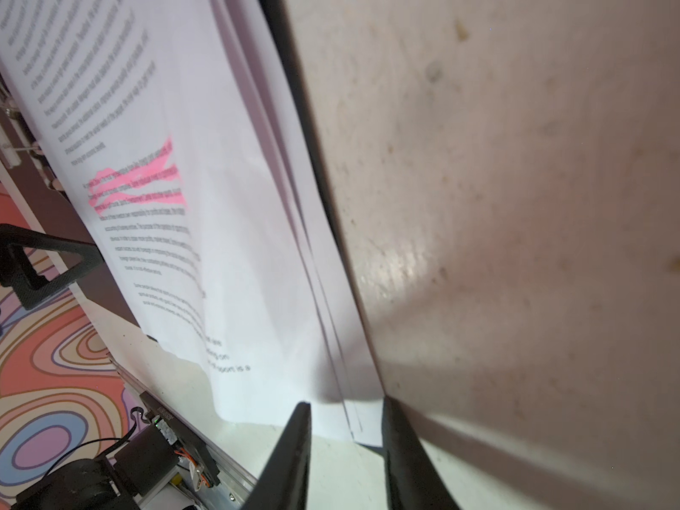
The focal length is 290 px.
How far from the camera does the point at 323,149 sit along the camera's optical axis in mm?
65

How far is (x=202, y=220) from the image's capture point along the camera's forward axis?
0.09m

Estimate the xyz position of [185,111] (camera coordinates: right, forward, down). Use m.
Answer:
(-0.042, 0.078, -0.037)

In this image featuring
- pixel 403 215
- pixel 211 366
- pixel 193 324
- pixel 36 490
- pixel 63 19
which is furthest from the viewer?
pixel 36 490

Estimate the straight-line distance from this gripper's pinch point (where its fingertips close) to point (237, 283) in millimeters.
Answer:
55

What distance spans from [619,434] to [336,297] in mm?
66

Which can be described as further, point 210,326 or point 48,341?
point 48,341

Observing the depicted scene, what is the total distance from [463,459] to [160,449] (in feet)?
1.45

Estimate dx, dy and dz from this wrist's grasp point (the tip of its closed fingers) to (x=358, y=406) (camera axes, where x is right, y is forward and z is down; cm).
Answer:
(0.6, 1.0, 0.2)

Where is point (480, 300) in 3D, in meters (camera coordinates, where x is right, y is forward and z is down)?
(0.030, 0.060, 0.009)

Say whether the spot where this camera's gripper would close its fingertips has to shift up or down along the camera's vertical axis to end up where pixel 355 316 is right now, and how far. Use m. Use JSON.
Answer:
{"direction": "up", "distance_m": 0.033}

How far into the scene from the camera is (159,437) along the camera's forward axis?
389 millimetres

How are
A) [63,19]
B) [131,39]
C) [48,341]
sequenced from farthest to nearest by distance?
[48,341] → [63,19] → [131,39]

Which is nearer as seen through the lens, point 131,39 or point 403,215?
point 403,215

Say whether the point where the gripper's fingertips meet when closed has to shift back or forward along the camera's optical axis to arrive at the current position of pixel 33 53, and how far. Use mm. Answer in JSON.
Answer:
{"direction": "forward", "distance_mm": 37}

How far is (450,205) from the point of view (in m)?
0.06

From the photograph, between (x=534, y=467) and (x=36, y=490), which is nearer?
(x=534, y=467)

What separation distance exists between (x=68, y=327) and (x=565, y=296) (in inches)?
29.98

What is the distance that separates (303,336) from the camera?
99mm

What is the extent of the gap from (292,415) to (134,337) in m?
0.32

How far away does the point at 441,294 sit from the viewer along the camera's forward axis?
6.5cm

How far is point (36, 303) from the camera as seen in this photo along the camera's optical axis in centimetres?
24.5

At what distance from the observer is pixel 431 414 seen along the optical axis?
84 millimetres

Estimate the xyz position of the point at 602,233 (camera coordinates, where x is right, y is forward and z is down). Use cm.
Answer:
(4.1, 4.3, -0.3)

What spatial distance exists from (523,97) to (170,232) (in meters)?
0.13

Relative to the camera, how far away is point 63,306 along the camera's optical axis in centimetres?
54.8

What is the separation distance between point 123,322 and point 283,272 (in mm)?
326
